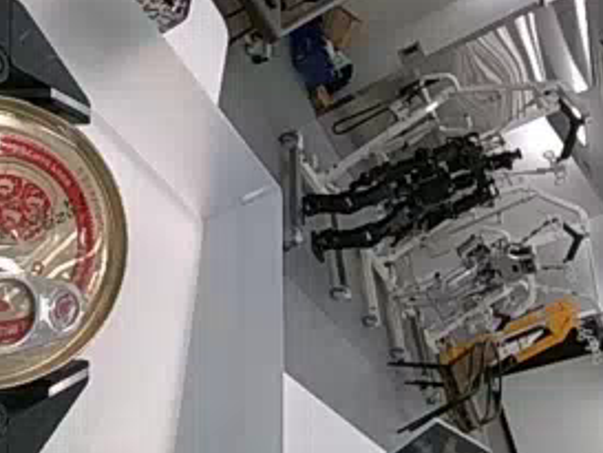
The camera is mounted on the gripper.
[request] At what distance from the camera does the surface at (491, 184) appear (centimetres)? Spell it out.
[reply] Two hundred ninety-one centimetres
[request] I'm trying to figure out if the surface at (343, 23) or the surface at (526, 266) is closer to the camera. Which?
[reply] The surface at (526, 266)
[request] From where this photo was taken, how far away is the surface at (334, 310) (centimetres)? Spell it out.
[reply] Three hundred ten centimetres
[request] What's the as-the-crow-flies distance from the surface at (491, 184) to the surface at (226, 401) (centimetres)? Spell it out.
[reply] Two hundred eighty-seven centimetres
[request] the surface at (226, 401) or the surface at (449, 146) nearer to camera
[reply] The surface at (226, 401)
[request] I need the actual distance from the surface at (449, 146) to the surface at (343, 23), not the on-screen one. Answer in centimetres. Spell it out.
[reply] Two hundred fourteen centimetres
